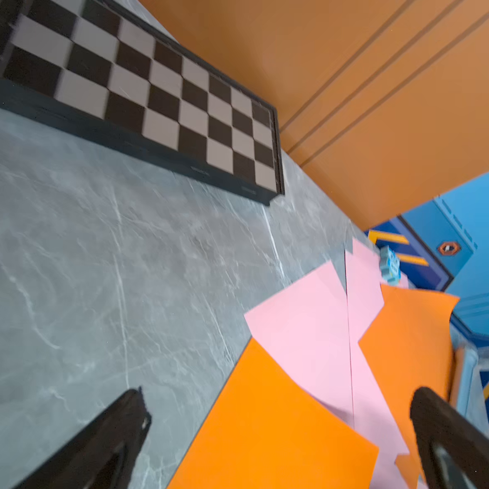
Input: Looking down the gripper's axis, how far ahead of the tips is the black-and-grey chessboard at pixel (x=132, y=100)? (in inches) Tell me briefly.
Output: Estimated 10.1 inches.
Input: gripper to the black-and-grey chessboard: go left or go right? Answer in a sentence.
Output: The answer is left.
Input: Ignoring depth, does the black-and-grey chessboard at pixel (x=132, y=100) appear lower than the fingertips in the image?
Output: No.
